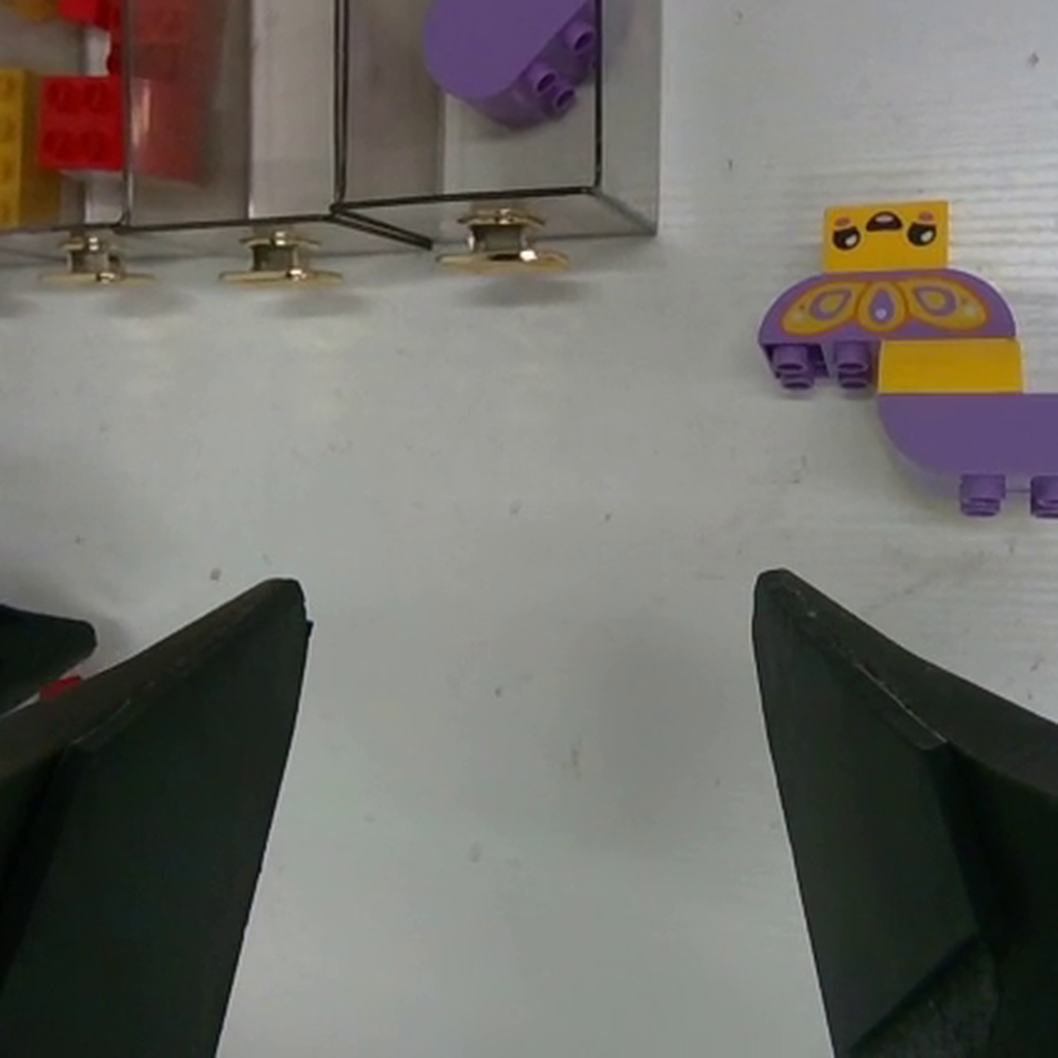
Any idea which is longer in real life, the purple lego at pixel <511, 26> or the yellow lego at pixel <875, 235>?
The purple lego.
Which direction, right or left, would a robot push the purple lego at pixel <511, 26> to get it to the yellow brick at pixel <914, 367>?
Right.
Look at the purple lego at pixel <511, 26>: is the yellow lego at pixel <875, 235> to its left or its right in the photo?
Right.
For reaching the purple lego at pixel <511, 26>, does the yellow lego at pixel <875, 235> go up or down in the picture?
Up.
From the purple lego at pixel <511, 26>, is the yellow brick at pixel <914, 367> down or up in the frame?
Down.
